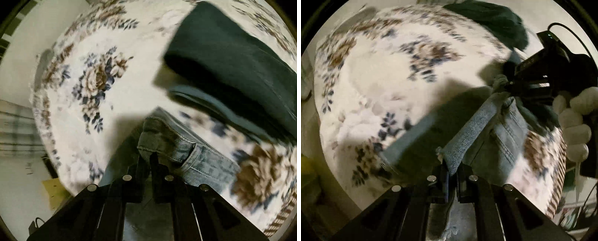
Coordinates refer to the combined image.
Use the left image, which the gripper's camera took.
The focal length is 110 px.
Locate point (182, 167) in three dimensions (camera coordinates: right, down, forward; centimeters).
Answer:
(4.4, 5.2, 13.1)

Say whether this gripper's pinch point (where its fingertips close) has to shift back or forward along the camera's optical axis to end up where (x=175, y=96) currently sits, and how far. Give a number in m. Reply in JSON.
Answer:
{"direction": "forward", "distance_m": 0.080}

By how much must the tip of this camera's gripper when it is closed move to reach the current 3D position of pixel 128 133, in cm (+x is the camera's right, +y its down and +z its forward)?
(-4.1, -1.8, 10.7)

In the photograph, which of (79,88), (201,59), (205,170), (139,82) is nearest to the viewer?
(201,59)

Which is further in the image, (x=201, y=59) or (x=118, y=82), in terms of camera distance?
(x=118, y=82)

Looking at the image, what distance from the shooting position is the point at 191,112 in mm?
197

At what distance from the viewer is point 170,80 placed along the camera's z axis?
216 millimetres

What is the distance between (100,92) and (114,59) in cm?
10.5

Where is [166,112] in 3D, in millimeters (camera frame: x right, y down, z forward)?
(35, -23, 201)

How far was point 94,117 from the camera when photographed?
0.274 m

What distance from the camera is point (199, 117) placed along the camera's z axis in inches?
7.53

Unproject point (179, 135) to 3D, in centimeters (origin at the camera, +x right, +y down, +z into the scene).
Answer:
(3.8, 1.2, 13.1)

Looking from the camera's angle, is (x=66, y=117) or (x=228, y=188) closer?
(x=228, y=188)

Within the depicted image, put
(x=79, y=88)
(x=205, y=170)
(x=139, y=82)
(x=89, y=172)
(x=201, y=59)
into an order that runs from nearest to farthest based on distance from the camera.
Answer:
(x=201, y=59), (x=205, y=170), (x=139, y=82), (x=89, y=172), (x=79, y=88)

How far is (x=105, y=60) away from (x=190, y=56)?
27.3 cm

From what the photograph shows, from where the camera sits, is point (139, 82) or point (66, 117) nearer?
point (139, 82)

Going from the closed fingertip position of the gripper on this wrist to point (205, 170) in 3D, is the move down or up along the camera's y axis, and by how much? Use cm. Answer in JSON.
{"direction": "down", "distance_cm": 2.6}

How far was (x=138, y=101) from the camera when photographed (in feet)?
0.768

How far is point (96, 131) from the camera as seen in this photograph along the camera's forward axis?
10.55 inches

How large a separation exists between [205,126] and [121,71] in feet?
0.755

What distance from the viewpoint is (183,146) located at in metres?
0.130

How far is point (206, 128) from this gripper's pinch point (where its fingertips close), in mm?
123

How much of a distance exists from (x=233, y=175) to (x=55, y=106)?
60.5 centimetres

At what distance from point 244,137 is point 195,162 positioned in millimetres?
130

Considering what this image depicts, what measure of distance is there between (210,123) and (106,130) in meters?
0.222

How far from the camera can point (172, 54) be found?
0.394ft

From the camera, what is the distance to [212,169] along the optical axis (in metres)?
0.135
